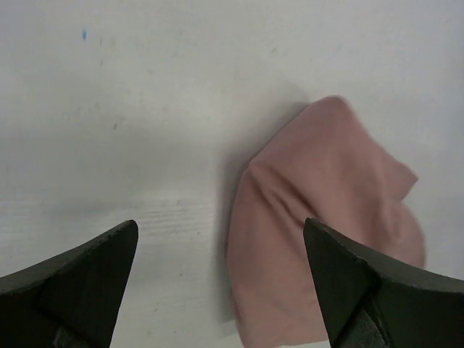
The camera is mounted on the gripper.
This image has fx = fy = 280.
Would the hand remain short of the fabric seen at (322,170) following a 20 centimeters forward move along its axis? no
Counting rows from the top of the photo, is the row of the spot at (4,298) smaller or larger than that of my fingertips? larger
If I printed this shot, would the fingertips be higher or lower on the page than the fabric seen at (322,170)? lower
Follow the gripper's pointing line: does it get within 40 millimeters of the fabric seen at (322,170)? no
